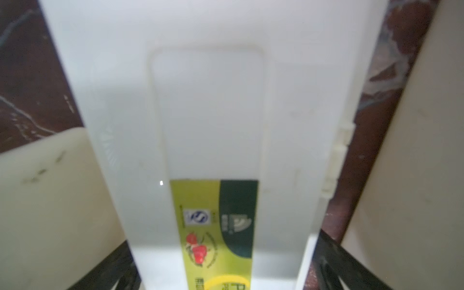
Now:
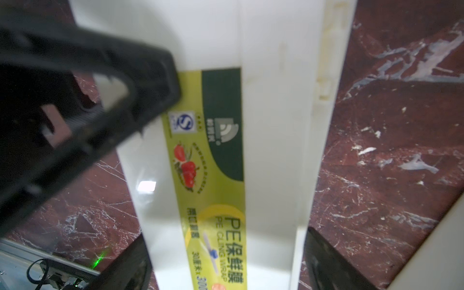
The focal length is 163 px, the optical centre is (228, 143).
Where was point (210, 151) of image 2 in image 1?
moved
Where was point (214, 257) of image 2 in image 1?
out of view
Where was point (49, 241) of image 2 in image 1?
out of view
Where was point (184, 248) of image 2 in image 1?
out of view
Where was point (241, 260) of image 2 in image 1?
out of view
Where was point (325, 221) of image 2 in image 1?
out of view
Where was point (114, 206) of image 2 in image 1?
out of view
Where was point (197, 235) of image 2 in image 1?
out of view
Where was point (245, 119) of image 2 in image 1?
moved
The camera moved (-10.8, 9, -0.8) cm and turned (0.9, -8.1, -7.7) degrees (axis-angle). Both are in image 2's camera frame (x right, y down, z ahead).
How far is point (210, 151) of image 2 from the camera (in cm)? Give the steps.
Same point in image 1: it moved, so can't triangulate
Depth ~ 6.1 cm
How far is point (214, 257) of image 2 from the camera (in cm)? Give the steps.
Same point in image 1: out of view, so can't triangulate
Depth ~ 8.2 cm
